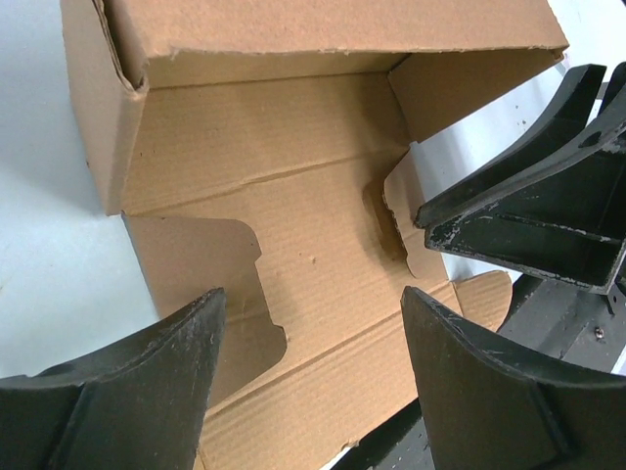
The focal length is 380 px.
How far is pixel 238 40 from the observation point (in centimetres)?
8.3

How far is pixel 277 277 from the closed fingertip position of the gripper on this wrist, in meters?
0.04

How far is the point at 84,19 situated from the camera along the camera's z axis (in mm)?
84

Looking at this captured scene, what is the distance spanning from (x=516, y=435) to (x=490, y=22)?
0.14 m

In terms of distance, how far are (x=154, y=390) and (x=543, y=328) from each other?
0.991ft

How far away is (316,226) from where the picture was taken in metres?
0.20

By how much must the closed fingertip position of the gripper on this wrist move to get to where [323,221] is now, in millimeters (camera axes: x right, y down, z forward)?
(6, -26, 52)

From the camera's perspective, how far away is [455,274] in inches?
9.95

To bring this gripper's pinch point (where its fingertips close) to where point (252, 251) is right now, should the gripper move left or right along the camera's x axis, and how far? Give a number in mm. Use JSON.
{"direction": "left", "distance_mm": 28}

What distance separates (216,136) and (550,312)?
0.937 feet

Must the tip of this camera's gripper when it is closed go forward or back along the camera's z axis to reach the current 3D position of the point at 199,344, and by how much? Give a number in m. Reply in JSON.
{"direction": "back", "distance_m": 0.032}

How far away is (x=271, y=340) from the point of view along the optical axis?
178mm

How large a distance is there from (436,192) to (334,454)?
16.8 cm

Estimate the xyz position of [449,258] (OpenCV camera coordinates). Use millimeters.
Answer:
(88, 13, 252)

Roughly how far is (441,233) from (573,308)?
8.39 inches

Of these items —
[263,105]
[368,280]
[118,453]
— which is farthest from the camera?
[368,280]

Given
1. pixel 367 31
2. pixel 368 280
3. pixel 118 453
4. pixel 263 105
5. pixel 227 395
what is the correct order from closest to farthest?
pixel 118 453 → pixel 367 31 → pixel 227 395 → pixel 263 105 → pixel 368 280

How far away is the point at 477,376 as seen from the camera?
0.266 feet

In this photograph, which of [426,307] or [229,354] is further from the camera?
[229,354]

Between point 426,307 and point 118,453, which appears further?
point 426,307

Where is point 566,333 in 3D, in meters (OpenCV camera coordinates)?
(0.205, 0.078, 0.310)

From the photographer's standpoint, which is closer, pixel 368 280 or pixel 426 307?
pixel 426 307

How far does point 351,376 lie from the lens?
0.20 metres

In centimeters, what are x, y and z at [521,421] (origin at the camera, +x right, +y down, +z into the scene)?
(3.5, 3.1, 6.4)

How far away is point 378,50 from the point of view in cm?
10.6

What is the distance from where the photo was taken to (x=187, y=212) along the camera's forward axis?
165 mm

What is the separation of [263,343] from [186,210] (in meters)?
0.07
